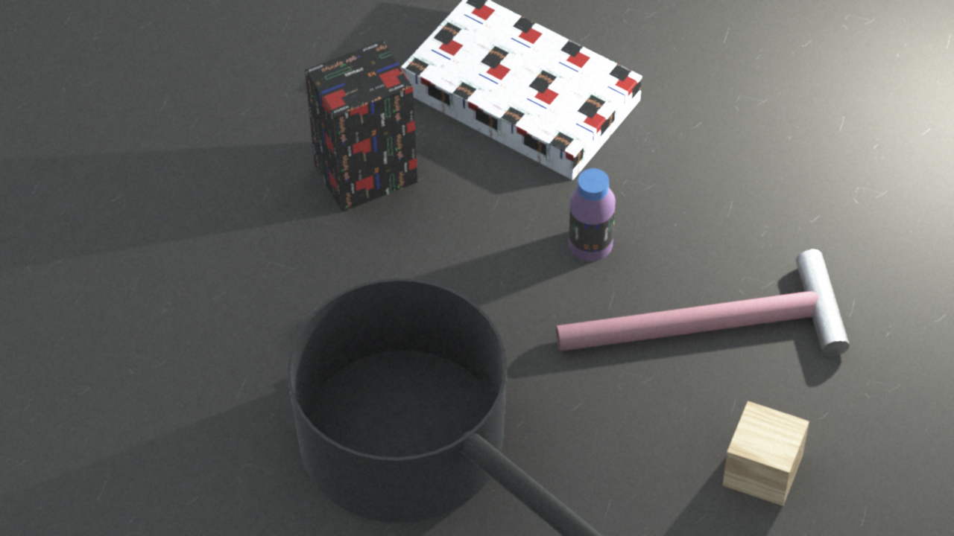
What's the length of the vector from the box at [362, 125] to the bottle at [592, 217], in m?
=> about 0.24 metres
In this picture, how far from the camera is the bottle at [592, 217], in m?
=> about 2.36 metres
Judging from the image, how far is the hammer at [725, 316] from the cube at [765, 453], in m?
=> about 0.18 metres
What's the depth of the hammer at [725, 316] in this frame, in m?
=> about 2.34 metres
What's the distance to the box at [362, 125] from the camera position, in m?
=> about 2.36 metres
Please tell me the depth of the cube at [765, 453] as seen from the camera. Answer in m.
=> about 2.21 metres
